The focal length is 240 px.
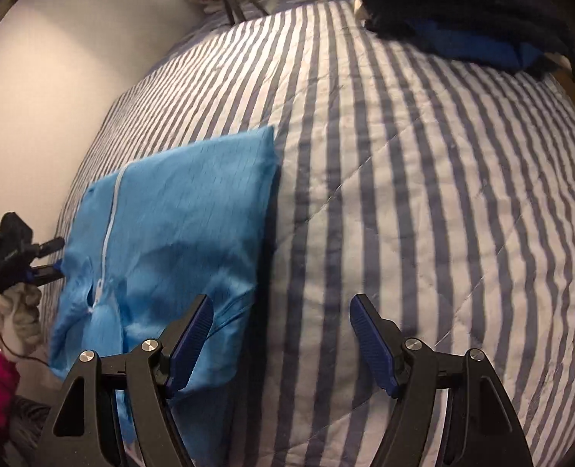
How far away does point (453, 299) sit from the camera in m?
0.091

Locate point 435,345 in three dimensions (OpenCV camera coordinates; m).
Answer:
(0.071, 0.053, 0.087)

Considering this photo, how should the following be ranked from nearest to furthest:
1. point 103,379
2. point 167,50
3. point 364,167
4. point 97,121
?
point 103,379
point 364,167
point 97,121
point 167,50

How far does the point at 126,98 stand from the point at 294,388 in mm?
760

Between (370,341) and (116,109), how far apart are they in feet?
2.502

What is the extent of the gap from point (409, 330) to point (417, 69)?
0.206m

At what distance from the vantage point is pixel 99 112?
474 mm

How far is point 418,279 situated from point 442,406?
6.9 centimetres

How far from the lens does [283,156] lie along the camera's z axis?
16.2cm

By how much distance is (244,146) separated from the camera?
0.160m

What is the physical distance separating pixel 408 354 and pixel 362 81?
0.652 ft

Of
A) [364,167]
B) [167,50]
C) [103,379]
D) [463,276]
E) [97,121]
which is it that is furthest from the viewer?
[167,50]

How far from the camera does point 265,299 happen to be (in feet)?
0.425

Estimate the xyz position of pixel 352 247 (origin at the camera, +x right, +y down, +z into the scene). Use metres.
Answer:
(0.034, 0.007, 0.121)

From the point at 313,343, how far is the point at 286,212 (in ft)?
0.255

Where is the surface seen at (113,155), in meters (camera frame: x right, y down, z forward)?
(-0.312, -0.141, 0.324)

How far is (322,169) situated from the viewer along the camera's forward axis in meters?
0.146

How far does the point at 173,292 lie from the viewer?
0.134 m

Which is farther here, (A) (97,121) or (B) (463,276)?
(A) (97,121)

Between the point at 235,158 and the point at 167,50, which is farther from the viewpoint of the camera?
the point at 167,50

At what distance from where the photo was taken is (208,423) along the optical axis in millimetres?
99

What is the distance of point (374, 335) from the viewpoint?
0.080 meters

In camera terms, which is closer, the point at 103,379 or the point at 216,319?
the point at 103,379
